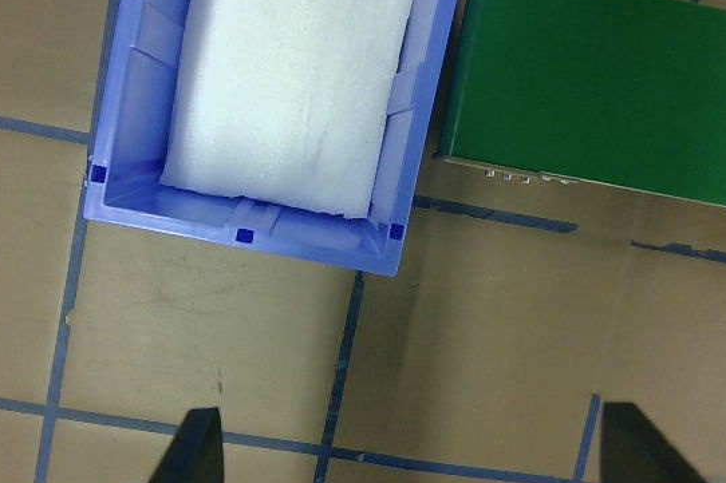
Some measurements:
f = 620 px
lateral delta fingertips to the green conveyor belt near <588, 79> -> It's 160 mm to the right.
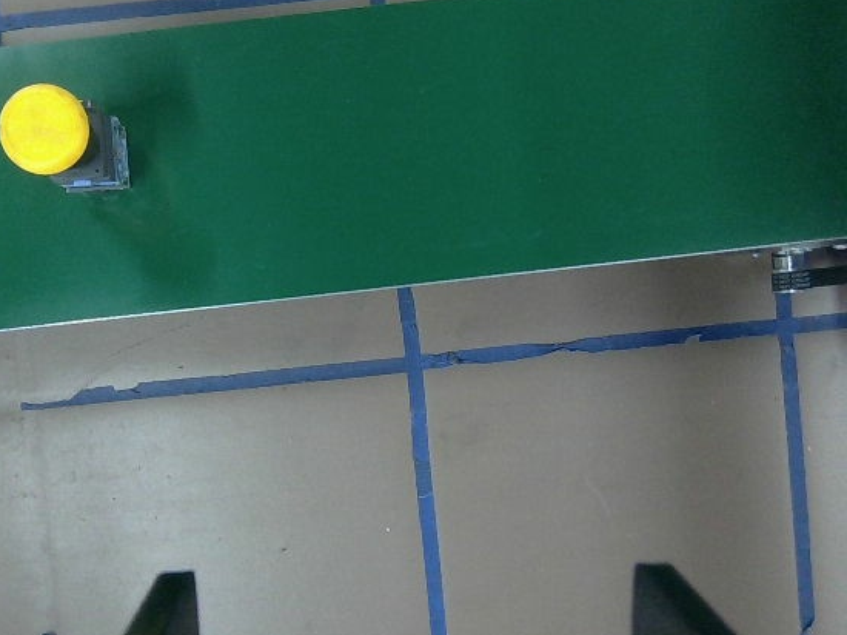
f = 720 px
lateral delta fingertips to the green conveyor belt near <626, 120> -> It's 130 mm to the right.
